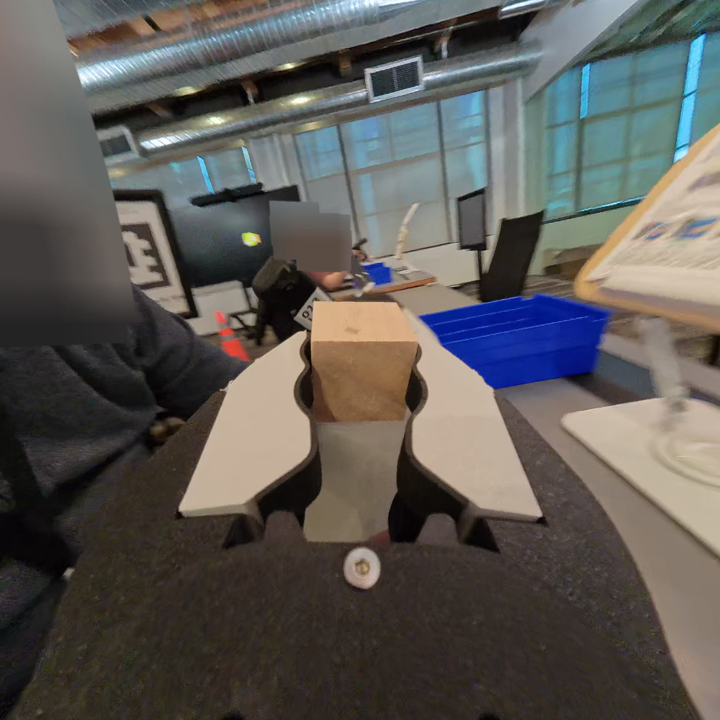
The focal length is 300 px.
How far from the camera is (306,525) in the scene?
322 mm

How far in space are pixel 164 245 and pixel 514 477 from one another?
904mm

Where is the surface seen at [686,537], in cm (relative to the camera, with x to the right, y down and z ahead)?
(26.0, 14.1, 24.0)

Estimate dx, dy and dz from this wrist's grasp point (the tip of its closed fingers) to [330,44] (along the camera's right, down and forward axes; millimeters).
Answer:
(-271, -2849, 2597)

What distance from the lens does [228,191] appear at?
11.835 ft

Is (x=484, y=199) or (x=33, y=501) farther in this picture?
(x=484, y=199)

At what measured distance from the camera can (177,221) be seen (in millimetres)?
3804

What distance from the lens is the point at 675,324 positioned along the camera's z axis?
224.7cm

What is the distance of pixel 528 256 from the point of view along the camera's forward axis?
1247 millimetres

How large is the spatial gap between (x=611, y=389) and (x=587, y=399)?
0.050 m

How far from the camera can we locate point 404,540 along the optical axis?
280 mm

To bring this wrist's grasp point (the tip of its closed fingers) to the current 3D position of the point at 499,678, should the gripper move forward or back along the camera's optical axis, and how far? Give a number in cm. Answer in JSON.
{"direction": "back", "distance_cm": 10.4}

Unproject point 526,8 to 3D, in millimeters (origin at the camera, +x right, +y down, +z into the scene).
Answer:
(1550, -3279, 2815)

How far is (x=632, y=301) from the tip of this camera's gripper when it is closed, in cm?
31.4

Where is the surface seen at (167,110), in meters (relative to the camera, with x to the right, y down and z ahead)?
(-2.485, -3.222, 3.906)

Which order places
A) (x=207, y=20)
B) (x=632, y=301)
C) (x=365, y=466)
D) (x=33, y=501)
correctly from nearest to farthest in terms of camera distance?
(x=33, y=501)
(x=632, y=301)
(x=365, y=466)
(x=207, y=20)

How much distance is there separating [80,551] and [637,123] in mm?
7124

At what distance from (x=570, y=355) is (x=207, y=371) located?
567mm

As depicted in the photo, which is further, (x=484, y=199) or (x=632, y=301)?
(x=484, y=199)

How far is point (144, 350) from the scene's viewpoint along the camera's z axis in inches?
15.25

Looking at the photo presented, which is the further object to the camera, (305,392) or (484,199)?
(484,199)

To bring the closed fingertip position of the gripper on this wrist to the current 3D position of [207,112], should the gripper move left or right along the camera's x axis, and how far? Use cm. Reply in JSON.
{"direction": "left", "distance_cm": 203.9}

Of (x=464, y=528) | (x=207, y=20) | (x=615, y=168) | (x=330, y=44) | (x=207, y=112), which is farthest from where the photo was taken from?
(x=615, y=168)

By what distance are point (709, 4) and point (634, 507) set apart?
6.182m

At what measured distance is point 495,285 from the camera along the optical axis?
1.500 m

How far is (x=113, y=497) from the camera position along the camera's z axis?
0.293 metres

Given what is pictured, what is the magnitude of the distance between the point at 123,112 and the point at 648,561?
5790mm
